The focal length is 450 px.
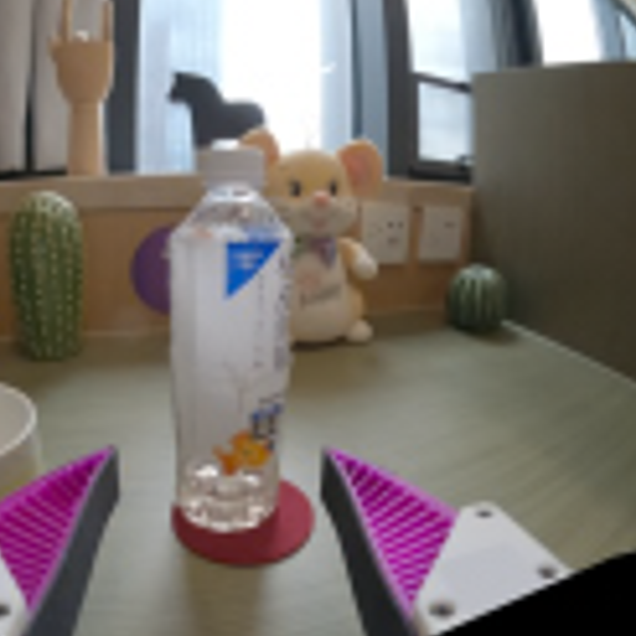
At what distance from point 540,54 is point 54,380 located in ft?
6.524

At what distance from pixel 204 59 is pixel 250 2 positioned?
0.778 feet

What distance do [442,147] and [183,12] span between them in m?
0.903

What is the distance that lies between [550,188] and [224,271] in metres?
0.571

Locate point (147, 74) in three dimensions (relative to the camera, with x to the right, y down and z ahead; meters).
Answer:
(-0.393, -0.595, 0.932)

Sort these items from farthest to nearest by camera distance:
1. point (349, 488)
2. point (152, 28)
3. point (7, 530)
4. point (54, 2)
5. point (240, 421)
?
point (152, 28) → point (54, 2) → point (240, 421) → point (349, 488) → point (7, 530)

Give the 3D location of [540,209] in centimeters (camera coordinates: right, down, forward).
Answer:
(34.3, -14.9, 60.5)

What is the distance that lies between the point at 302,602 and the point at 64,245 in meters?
0.401

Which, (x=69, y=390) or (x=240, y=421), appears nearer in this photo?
(x=240, y=421)

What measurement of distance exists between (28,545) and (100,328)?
0.502 m

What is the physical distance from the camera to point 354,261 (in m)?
0.552

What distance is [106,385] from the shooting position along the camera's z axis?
41.3cm

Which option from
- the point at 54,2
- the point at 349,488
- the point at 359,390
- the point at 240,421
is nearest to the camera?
the point at 349,488

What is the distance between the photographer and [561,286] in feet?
1.938

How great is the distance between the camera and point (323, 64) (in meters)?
1.192

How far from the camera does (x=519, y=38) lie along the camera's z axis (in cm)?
147.8

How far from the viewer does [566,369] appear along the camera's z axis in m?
0.519

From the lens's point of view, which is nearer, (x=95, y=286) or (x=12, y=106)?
(x=95, y=286)

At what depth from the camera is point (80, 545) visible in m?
0.091

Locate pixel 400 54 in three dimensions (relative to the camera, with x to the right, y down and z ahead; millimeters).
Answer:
(283, -753, 1156)

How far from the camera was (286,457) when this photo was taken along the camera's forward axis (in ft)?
1.112

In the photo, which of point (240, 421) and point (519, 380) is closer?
point (240, 421)

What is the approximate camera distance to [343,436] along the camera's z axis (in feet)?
1.228
